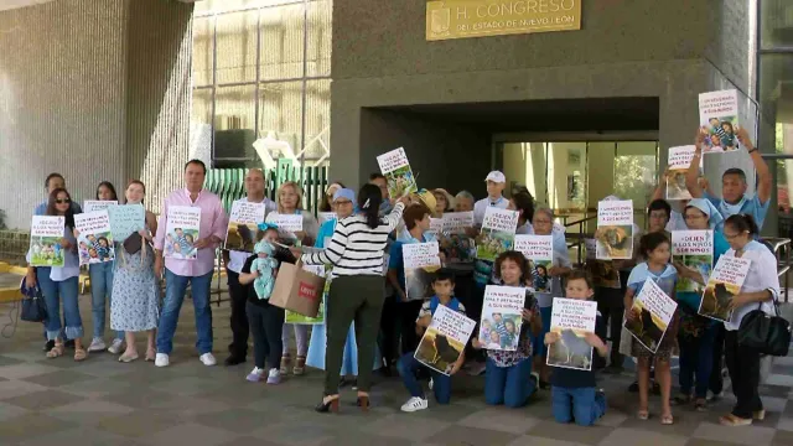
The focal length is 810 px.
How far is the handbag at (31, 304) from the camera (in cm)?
801.6
